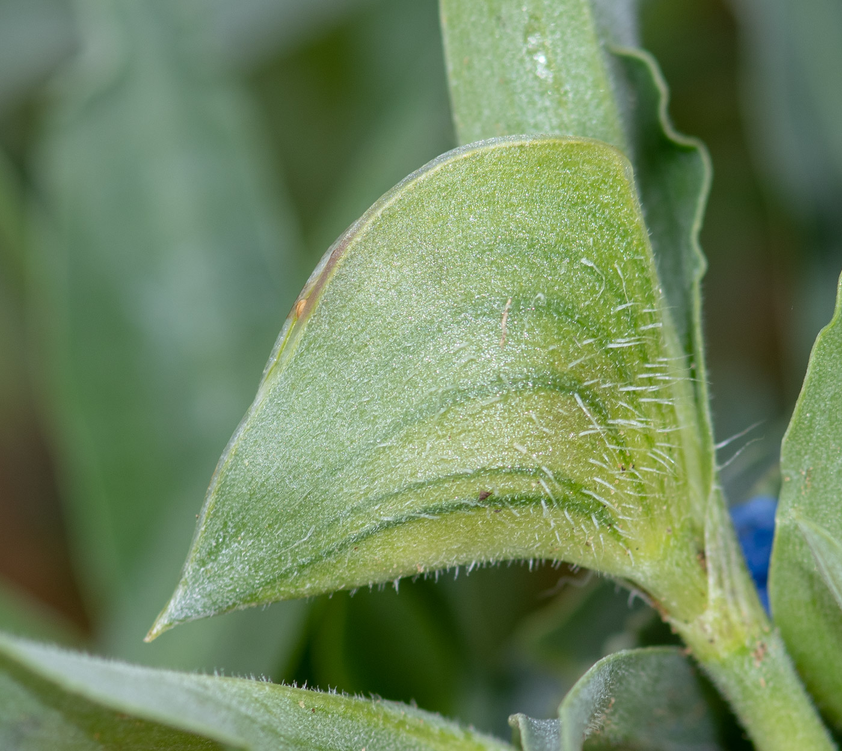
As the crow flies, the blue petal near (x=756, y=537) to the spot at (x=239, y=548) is one inch.
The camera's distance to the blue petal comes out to two inches.
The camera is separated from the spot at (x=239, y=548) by two inches.
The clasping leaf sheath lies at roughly two inches from the camera.
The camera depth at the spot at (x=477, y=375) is two inches.
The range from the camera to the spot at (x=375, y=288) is two inches.
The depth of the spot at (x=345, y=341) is two inches.
